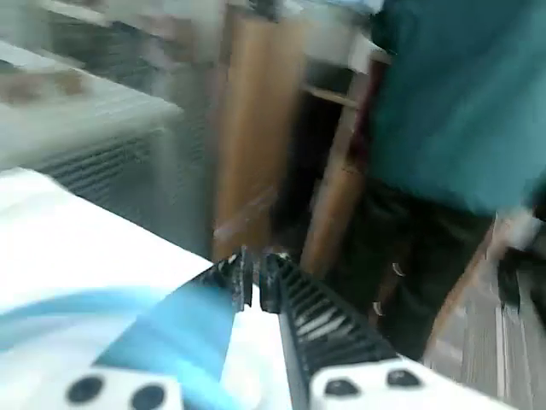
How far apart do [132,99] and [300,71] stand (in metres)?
0.804

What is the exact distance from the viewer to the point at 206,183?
133.7 centimetres

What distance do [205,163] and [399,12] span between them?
763 millimetres

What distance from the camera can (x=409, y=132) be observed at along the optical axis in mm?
841

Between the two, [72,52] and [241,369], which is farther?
[72,52]

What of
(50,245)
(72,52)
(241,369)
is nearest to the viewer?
(241,369)

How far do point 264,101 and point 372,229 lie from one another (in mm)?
635

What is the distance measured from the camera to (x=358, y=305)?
3.864 ft

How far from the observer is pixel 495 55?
27.11 inches

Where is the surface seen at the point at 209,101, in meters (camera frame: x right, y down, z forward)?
(-0.220, -0.315, 1.168)

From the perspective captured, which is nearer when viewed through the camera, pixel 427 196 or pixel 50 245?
pixel 50 245

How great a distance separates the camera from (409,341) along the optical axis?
1.125 meters

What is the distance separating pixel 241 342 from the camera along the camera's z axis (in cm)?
44.2

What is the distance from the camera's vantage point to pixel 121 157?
1036 millimetres

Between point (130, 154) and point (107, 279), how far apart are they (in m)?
0.633

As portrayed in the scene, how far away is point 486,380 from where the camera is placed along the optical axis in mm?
1385

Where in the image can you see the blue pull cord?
(175, 336)

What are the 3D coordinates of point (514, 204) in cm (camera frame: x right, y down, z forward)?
(49.5, -0.2, 82.4)
